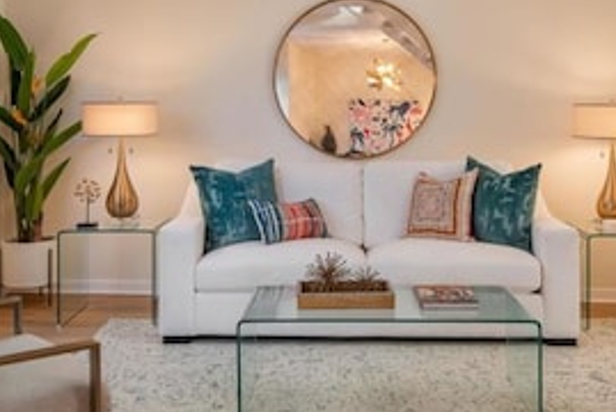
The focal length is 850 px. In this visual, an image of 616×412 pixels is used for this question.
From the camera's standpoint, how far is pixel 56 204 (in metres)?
5.51

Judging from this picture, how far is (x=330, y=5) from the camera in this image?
17.3 ft

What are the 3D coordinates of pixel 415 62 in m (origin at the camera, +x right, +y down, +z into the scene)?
(0.68, -0.90, 5.27)

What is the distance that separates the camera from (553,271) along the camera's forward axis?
4.26 meters

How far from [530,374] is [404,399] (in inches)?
21.9

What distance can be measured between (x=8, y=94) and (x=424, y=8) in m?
2.69

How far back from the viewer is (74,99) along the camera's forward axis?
17.9 feet

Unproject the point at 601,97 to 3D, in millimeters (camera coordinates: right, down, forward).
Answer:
(1833, -681, 5241)

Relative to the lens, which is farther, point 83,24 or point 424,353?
point 83,24

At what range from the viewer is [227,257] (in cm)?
440

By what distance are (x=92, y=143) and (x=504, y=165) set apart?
260 cm

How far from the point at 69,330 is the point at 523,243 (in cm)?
247

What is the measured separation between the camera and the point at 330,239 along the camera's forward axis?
15.8ft

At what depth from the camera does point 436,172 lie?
197 inches

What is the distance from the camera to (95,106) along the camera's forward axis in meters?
4.97

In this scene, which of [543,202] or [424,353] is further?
[543,202]

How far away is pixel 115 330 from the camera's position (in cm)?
464

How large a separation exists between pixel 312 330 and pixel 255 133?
203 cm

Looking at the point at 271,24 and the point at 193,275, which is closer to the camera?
the point at 193,275

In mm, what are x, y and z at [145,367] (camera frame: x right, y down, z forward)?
(-741, 731, 3982)

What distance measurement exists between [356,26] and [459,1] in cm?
67
